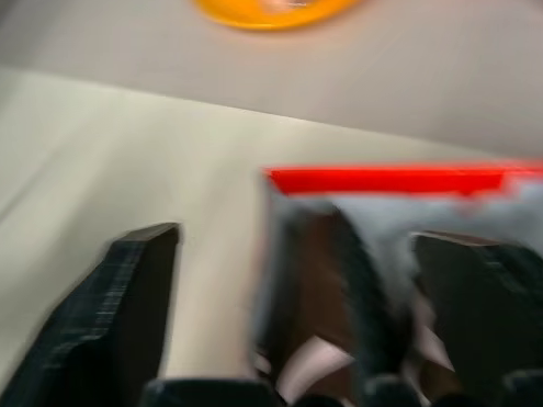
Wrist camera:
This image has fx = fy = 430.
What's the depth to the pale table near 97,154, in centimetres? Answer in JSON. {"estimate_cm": 37.6}
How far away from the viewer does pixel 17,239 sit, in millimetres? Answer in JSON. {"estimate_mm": 352}
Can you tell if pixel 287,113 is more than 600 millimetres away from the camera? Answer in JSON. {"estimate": false}
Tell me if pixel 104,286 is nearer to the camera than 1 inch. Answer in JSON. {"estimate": false}
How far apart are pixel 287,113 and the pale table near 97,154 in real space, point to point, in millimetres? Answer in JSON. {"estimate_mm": 170}
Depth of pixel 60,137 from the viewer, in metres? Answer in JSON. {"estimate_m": 0.394}
